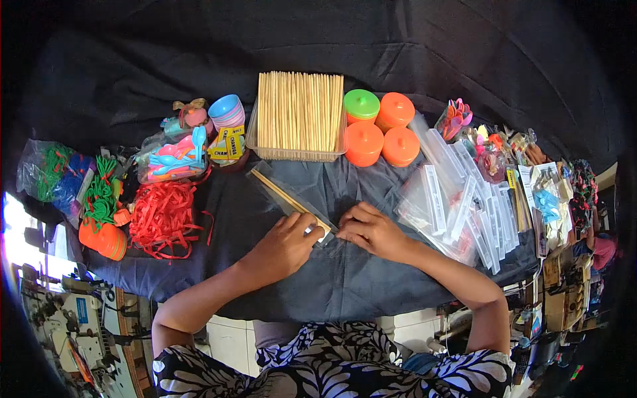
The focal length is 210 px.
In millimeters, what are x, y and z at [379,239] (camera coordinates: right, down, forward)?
(98, 60, 309)

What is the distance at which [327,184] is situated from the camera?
40.9cm

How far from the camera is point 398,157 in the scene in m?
0.409

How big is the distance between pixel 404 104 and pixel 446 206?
0.246m

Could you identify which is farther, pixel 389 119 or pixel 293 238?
pixel 389 119

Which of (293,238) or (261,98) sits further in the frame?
(261,98)

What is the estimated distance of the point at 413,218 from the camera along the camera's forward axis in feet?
1.248

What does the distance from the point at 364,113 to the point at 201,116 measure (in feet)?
1.212

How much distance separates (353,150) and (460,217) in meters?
0.275

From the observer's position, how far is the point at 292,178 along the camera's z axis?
40.7cm

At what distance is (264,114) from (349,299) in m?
0.390

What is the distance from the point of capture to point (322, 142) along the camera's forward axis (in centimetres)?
39.9

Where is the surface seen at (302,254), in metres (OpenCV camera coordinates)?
(-0.022, 0.079, 0.295)

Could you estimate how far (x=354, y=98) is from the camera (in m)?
0.396

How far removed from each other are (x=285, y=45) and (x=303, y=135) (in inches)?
7.57

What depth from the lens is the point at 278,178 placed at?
40.3 cm

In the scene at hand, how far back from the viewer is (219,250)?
1.127 ft

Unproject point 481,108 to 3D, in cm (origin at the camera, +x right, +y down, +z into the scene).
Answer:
(51.2, -28.8, 43.6)

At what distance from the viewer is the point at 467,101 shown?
42.7 centimetres

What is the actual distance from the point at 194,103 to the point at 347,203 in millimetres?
398

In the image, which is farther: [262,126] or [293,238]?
[262,126]
